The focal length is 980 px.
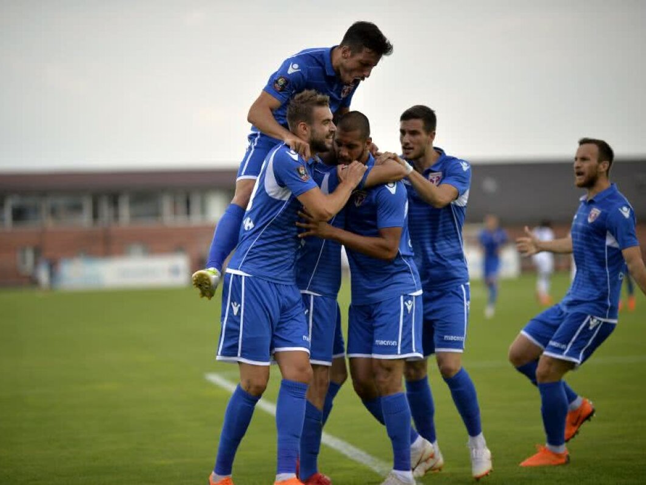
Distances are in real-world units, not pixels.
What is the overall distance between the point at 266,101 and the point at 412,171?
1216 millimetres

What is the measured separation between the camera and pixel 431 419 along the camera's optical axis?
319 inches

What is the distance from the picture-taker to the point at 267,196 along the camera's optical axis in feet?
22.1

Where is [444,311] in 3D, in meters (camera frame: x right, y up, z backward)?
(0.97, -0.55, -7.82)

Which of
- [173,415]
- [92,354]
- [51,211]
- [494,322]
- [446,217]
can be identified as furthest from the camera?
[51,211]

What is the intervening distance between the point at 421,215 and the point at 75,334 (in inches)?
596

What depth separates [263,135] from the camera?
24.4ft

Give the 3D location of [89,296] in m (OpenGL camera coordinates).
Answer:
(-9.55, -2.21, -40.01)

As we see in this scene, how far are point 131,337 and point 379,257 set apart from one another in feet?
47.4

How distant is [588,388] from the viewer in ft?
40.3

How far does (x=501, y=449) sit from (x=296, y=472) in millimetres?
2425

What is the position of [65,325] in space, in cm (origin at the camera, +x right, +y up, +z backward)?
(-640, -206, -2428)

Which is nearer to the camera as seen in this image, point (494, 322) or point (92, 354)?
point (92, 354)

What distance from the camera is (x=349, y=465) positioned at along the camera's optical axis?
8.17m

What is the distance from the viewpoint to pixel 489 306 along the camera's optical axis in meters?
25.8

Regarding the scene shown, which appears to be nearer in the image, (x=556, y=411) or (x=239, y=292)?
(x=239, y=292)

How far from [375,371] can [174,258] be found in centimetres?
4462

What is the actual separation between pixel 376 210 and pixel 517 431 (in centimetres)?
355

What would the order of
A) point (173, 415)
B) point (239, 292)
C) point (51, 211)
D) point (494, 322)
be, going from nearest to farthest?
point (239, 292)
point (173, 415)
point (494, 322)
point (51, 211)

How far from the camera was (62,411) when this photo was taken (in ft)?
36.7

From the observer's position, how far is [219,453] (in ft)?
22.1

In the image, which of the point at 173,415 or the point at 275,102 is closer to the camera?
the point at 275,102

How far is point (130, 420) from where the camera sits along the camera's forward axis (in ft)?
34.7
